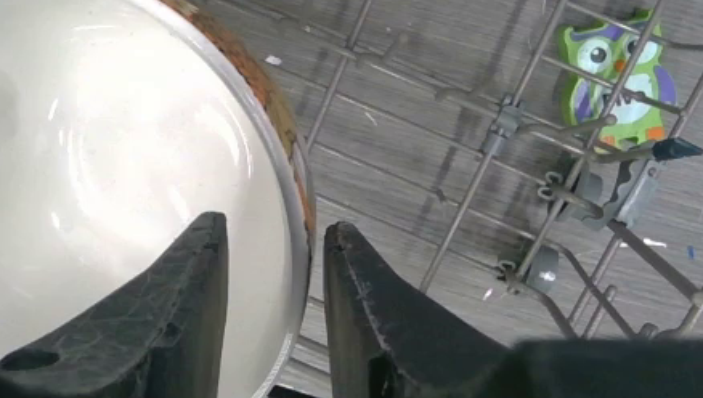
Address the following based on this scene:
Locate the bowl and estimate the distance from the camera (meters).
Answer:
(81, 156), 0.185 meters

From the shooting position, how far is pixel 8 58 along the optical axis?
15.9cm

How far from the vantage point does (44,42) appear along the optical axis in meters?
0.16

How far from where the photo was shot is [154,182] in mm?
188

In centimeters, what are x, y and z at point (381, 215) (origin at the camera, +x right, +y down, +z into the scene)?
(1.6, 0.9, 41.2)

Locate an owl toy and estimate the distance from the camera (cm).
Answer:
(647, 84), 37.3 cm

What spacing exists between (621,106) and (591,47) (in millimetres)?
36

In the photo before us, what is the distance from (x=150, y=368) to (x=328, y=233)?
0.07 m

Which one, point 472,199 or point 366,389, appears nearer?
point 366,389

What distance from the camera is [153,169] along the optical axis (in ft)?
0.61

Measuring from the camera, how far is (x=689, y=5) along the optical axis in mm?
380

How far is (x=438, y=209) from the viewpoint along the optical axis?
410 millimetres

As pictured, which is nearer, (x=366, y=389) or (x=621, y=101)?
(x=366, y=389)

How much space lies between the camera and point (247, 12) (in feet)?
1.26

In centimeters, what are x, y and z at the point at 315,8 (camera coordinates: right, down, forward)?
(-2.1, -10.7, 38.2)

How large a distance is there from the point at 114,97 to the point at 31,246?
48mm

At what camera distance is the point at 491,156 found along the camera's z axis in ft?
1.26

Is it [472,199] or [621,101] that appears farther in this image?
[472,199]

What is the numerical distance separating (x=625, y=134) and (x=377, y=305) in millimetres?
320
